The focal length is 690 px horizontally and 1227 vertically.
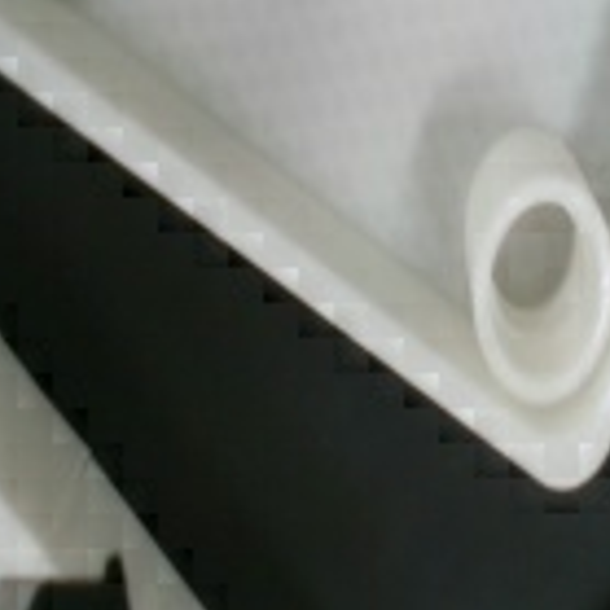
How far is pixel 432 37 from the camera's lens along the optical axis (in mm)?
176

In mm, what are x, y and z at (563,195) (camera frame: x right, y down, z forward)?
(59, -14, 154)

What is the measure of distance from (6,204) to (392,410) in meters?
0.113

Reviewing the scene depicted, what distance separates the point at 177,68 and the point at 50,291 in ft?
0.177

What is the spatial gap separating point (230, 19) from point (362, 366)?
65 mm

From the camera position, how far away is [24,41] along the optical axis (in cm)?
16.6

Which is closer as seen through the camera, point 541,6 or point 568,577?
point 541,6

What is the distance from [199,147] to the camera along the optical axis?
0.174m

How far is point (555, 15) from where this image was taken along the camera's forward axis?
6.74 inches

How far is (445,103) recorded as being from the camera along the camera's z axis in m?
0.180

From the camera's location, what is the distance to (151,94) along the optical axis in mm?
180

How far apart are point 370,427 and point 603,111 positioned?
8.1 centimetres

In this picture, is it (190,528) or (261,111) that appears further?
(190,528)

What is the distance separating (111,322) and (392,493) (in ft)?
0.283

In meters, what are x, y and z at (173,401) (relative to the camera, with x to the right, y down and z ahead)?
(-0.038, 0.016, 0.209)

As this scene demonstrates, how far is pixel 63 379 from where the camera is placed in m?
0.212

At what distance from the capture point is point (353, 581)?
21.5 cm

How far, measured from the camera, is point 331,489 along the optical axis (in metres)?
0.209

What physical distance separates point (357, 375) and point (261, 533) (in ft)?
0.139

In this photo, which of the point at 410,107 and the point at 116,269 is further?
the point at 116,269

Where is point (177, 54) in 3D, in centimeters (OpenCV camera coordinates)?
(-3.3, -3.7, 18.7)
